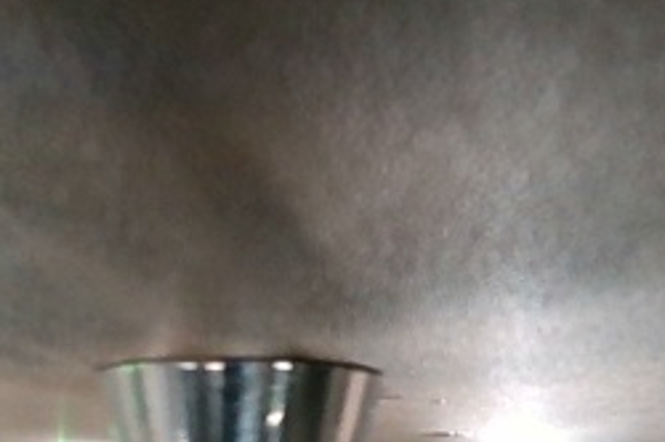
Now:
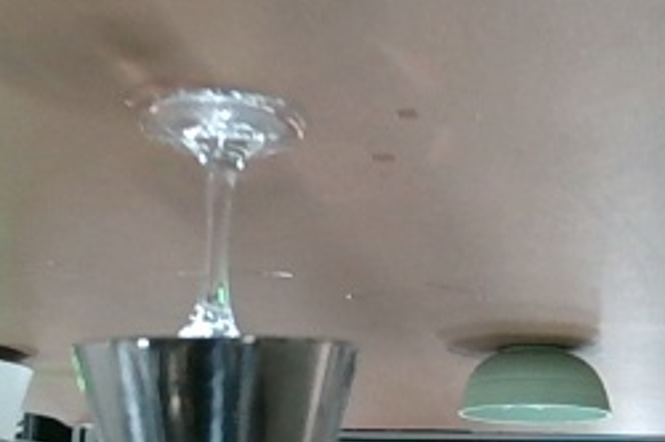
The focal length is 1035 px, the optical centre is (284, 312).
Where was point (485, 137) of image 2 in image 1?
[410, 439]
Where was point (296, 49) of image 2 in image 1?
hidden
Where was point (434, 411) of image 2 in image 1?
out of view
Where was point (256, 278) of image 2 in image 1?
out of view
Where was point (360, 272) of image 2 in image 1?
out of view
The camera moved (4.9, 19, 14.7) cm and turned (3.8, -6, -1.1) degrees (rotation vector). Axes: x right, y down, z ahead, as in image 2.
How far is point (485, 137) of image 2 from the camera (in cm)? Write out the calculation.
Same point in image 1: (410, 439)
Lens distortion: small
Corrected for the turn = (410, 439) rotated by (-3.8, 6, 1.1) degrees = (521, 516)
Parallax in y = 516 - 137 = 379 px
Pixels from centre = 516 - 312 = 204 px
Depth = (focal length * move down - pixels from centre * move ahead) / parallax = (1035 * 19 - 204 * 14.7) / 379 = (19665 - 2998.8) / 379 = 16666.2 / 379 = 44.0 cm
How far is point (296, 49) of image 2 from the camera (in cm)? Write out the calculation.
Same point in image 1: hidden, so can't triangulate
Depth by eye ≈ 36.8 cm
